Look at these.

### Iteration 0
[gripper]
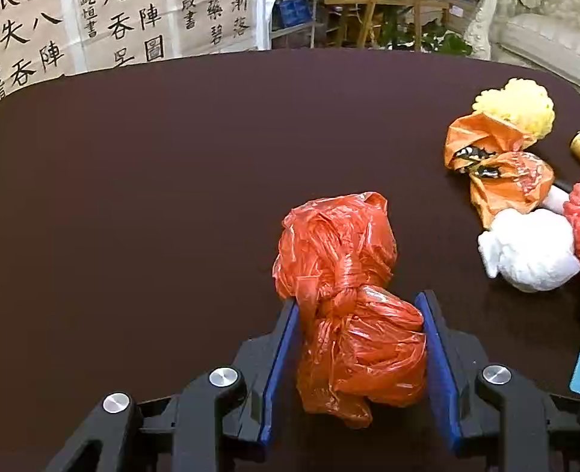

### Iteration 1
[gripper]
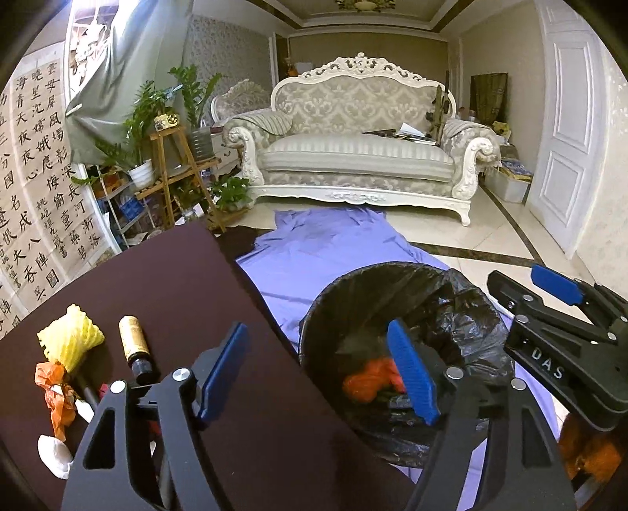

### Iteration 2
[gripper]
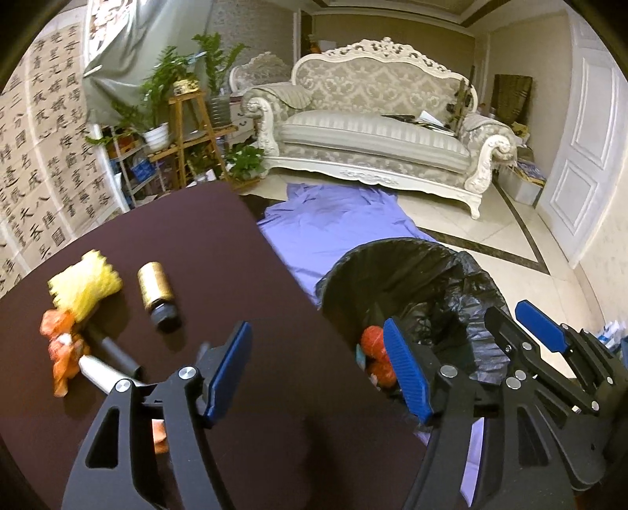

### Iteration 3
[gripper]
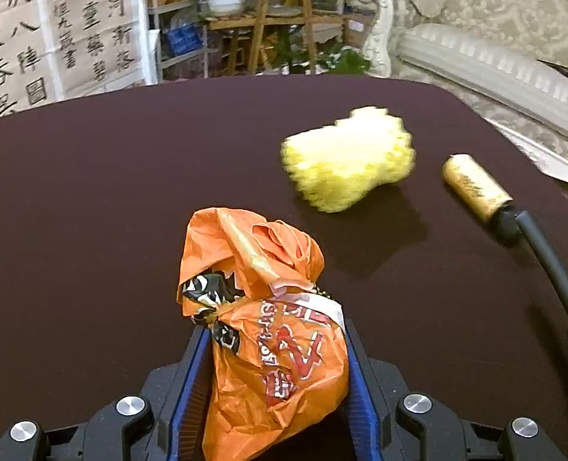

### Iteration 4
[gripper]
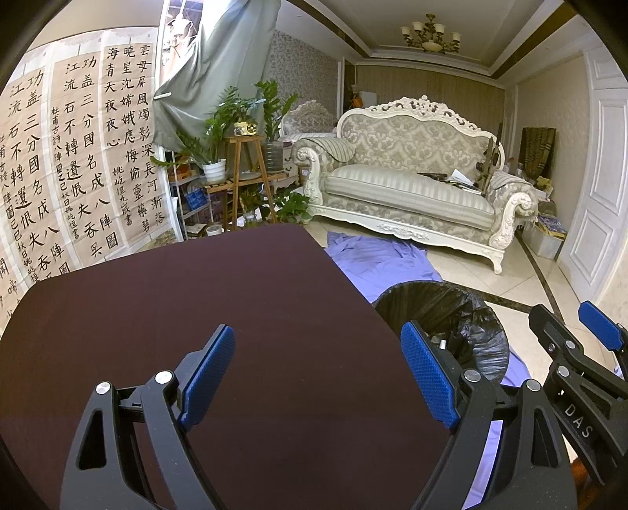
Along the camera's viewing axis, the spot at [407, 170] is 190.0 centimeters out.
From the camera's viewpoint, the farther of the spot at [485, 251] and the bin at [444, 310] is the spot at [485, 251].
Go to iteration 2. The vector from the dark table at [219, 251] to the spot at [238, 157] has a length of 139.3 centimeters.
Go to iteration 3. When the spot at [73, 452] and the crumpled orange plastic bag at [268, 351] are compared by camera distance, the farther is the crumpled orange plastic bag at [268, 351].
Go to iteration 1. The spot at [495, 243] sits 128.0 centimeters from the camera.
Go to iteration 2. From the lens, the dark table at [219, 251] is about 22.7 centimeters away.
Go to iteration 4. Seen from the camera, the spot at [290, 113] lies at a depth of 285.2 centimeters.
